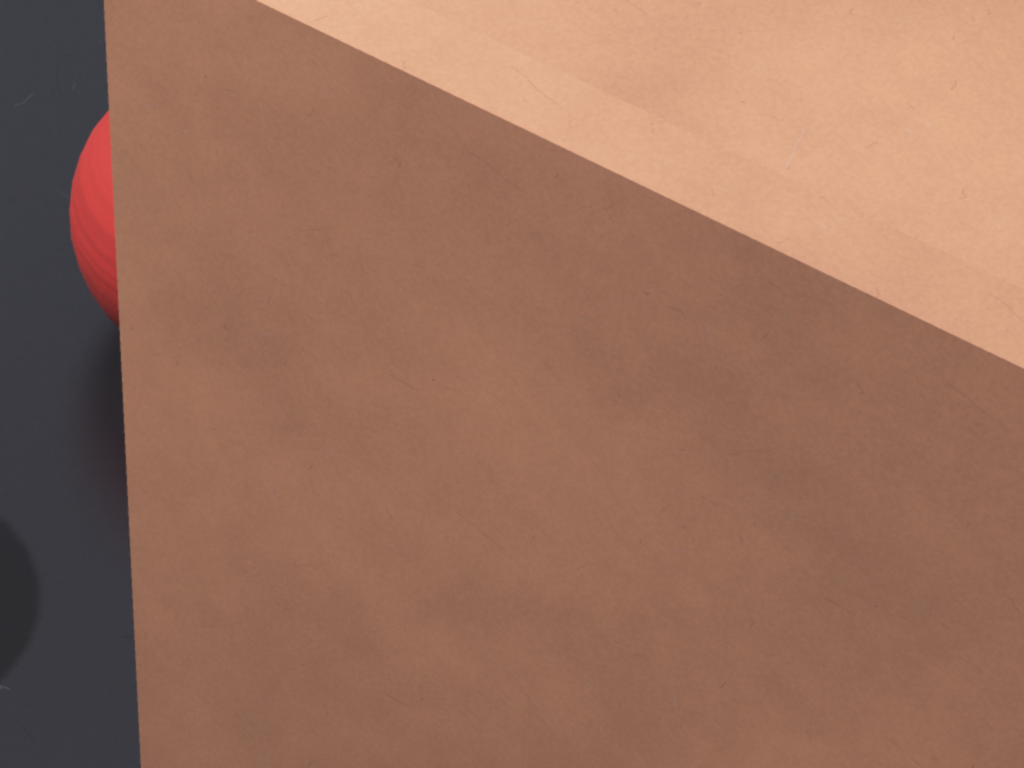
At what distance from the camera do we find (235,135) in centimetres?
59.8

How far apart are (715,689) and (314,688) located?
3.67 inches

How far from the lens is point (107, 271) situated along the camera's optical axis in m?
0.934

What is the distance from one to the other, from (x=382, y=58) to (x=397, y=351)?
5.8 cm

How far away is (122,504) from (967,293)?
0.430 meters

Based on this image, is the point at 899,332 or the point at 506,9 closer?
the point at 899,332

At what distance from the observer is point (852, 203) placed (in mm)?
552

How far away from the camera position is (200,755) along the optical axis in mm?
717

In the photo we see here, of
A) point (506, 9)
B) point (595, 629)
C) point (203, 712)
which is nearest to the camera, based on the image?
point (506, 9)

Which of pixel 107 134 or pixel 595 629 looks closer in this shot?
pixel 595 629

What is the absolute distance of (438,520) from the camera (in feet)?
2.065

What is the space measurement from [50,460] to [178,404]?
301 mm

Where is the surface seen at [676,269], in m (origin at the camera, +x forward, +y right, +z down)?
(0.559, 0.023, -0.016)

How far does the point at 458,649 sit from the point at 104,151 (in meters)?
0.315

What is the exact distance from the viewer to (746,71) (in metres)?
0.569

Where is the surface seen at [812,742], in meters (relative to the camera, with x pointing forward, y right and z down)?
(0.609, 0.046, 0.055)

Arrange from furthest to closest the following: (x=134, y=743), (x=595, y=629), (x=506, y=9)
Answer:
(x=134, y=743)
(x=595, y=629)
(x=506, y=9)

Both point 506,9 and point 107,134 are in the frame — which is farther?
point 107,134

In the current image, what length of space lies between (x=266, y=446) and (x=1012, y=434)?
0.493 ft

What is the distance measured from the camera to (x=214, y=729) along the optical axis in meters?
0.709

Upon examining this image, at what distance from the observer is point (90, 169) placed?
36.92 inches

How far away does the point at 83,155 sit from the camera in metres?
0.946

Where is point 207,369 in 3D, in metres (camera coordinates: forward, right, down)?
(0.640, -0.049, -0.002)
